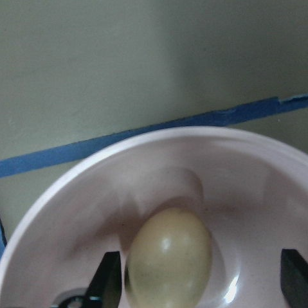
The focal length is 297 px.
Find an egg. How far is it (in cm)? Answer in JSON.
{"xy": [168, 256], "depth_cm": 13.9}
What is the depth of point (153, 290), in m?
0.139
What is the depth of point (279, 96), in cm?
17.2
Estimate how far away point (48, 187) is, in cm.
17.2
